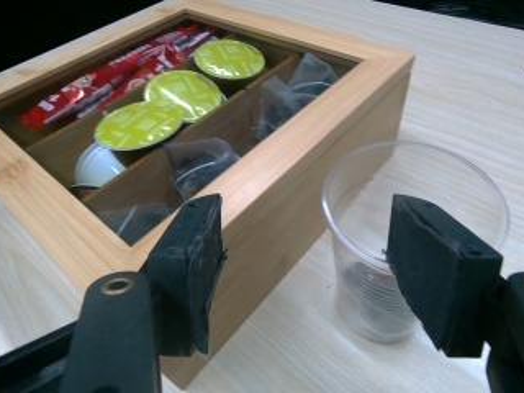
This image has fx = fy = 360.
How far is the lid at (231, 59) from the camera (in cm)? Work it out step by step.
Real size: about 5.2 cm
Endpoints: (195, 59), (264, 59)
Size in pixels = 264 - 195 = 69 px
Depth = focal length * real size / size in pixels = 360 * 5.2 / 69 = 27.1 cm
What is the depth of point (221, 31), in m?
0.30
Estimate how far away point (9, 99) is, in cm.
24.1
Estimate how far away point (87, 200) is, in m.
0.18
